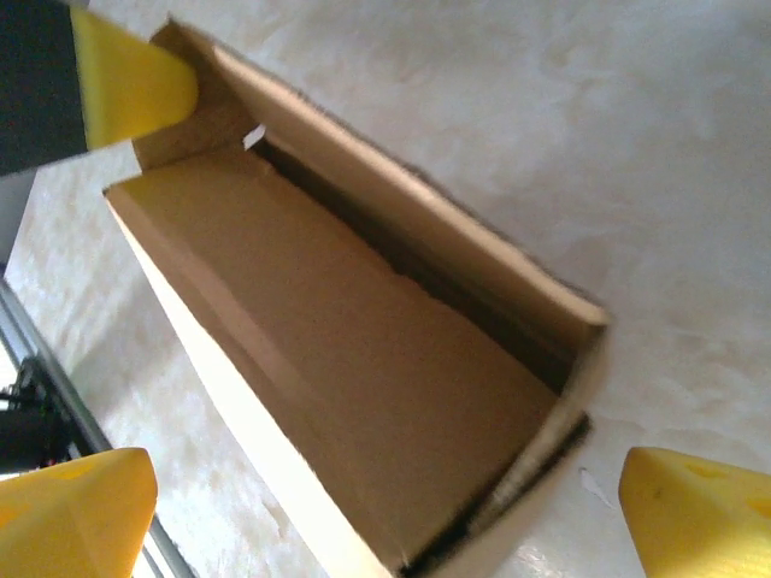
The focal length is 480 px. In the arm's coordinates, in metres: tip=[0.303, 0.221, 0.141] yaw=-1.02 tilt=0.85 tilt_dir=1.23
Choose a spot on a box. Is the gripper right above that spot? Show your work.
Box: pixel (394, 364)
Going straight down, the gripper lands at: (388, 473)
Offset right in the image ≈ -0.004 m
Offset up in the image ≈ 0.021 m
Image right, in the arm's axes = (cos(yaw), sin(yaw)) = (cos(-1.02), sin(-1.02)) = (0.523, -0.852)
Image up, in the arm's axes = (-sin(yaw), cos(yaw)) = (0.852, 0.523)
Move = offset right · image right + offset up · image up = -0.004 · (0.523, -0.852) + 0.021 · (0.852, 0.523) = (0.016, 0.014) m
Goal = tip + move = (0.303, 0.221) + (0.016, 0.014) = (0.319, 0.235) m
Length of the move = √(0.016² + 0.014²) = 0.021 m
Lined up (within 0.02 m)? 0.021 ≥ 0.02, so no
